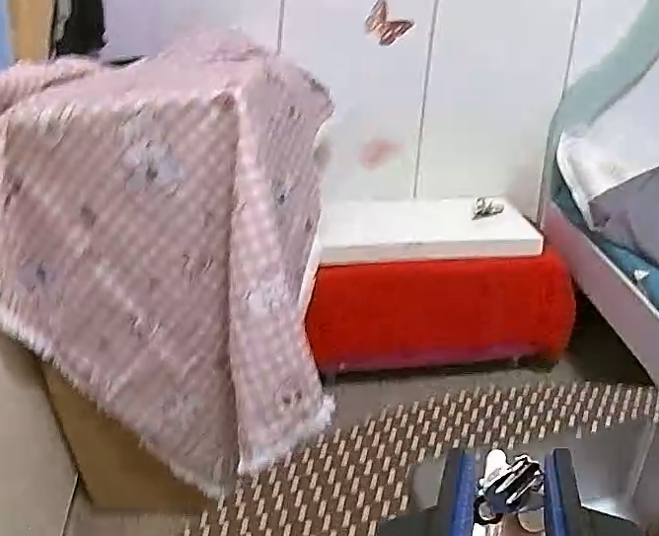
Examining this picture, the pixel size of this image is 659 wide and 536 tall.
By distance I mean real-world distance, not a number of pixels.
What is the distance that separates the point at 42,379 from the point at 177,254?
416 mm

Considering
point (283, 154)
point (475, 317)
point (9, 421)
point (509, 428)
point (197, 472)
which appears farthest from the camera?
point (475, 317)

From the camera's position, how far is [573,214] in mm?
1517

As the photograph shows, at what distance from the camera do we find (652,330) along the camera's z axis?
1116 mm

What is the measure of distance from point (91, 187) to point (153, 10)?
0.708m

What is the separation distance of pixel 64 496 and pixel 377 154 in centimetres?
114.7

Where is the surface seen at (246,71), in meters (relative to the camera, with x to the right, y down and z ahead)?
(-0.161, -0.342, 1.041)

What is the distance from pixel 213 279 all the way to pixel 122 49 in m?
0.784

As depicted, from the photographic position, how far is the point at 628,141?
161.8 cm

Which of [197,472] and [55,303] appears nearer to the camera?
[55,303]

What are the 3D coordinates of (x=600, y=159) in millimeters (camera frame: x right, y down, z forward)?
(718, -308, 1522)

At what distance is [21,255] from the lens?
2.993 ft

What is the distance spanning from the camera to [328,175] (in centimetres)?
166.2

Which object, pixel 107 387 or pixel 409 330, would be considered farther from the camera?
pixel 409 330

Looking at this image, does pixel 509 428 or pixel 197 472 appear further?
pixel 197 472

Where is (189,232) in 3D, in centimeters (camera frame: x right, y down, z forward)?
(-21.4, -5.5, 91.0)

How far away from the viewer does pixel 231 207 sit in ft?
2.936

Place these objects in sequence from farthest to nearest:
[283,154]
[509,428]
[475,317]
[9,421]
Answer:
[475,317] → [283,154] → [9,421] → [509,428]

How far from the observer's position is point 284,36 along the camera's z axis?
149.4 centimetres

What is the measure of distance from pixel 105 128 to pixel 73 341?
0.355 metres

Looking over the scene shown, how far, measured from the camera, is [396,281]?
141.1 centimetres

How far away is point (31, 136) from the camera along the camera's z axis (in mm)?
846

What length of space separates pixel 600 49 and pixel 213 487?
1.471m
